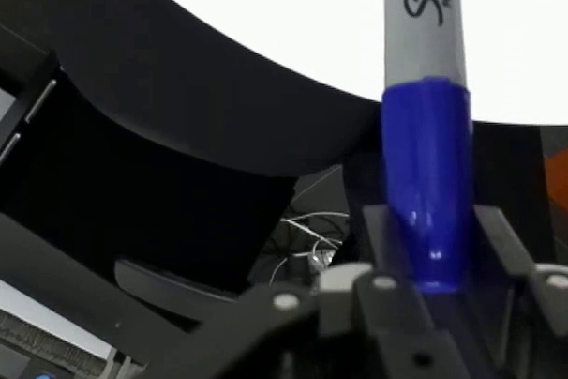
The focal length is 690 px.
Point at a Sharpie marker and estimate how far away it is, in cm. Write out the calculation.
Pixel: (426, 98)
Edges: (385, 66), (463, 64)
Size in pixels = sqrt((463 - 385)^2 + (66 - 64)^2) = 78 px
True size: about 2.0 cm
Depth = focal length * true size / size in pixels = 690 * 2.0 / 78 = 17.7 cm
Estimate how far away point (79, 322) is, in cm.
132.9
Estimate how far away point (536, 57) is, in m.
0.41
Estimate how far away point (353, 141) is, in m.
0.90
